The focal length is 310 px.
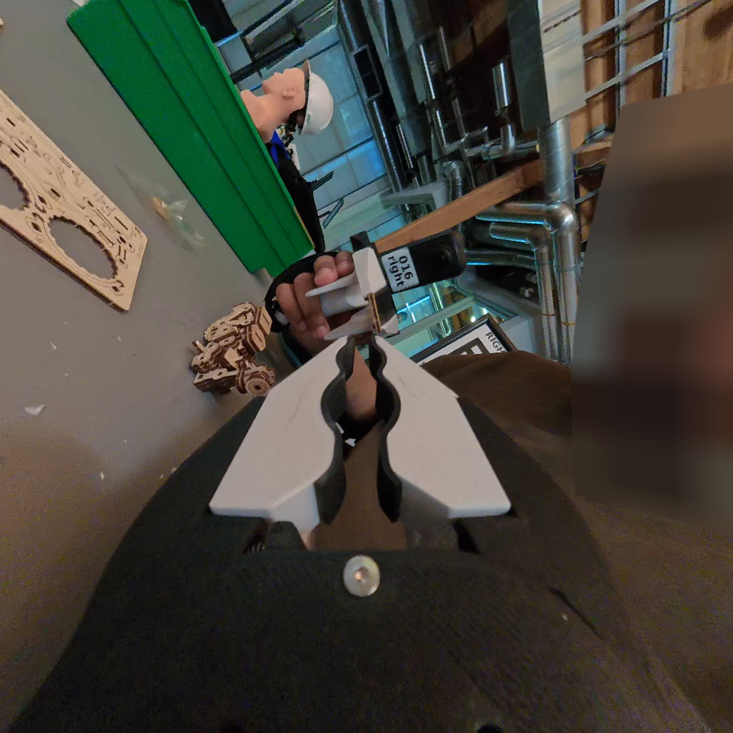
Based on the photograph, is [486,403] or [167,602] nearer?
[167,602]

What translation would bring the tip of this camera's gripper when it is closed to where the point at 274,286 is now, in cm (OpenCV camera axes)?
(-8.6, -6.0, 13.3)

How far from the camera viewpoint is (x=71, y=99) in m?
0.217

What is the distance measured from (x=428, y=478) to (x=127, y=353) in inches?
6.44

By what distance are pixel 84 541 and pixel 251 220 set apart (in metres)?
0.396

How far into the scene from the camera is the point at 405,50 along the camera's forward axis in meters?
3.730

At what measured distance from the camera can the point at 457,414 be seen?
8.9 centimetres

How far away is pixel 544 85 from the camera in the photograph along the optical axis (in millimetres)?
2025

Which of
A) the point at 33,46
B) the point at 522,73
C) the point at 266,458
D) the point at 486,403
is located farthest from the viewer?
the point at 522,73

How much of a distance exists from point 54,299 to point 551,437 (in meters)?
0.376

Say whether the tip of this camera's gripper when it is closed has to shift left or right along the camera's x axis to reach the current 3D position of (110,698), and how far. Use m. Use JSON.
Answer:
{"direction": "left", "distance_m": 0.032}

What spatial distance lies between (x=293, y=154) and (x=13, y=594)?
278.1cm

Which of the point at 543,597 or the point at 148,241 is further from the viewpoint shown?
the point at 148,241

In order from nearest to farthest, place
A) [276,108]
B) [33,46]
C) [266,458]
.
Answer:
[266,458]
[33,46]
[276,108]

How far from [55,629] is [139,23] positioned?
1.437 feet

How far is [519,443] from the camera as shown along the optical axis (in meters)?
0.311

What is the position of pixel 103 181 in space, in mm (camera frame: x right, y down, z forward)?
(-177, -124, 207)

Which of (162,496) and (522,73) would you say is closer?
(162,496)

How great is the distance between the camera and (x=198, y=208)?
37.0 cm

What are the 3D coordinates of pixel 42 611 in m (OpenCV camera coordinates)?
(-0.088, 0.066, 0.083)

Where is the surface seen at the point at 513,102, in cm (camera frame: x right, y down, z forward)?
(116.4, -209.0, 243.2)

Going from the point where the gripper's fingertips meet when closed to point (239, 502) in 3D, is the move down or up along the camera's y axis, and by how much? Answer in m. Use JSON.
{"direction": "down", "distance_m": 0.043}

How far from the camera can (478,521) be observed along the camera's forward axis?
0.205ft

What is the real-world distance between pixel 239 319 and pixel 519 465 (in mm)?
223

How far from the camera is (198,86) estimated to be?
0.308 meters

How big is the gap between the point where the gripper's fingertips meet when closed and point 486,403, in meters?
0.266

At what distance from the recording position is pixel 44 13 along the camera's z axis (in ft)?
0.781
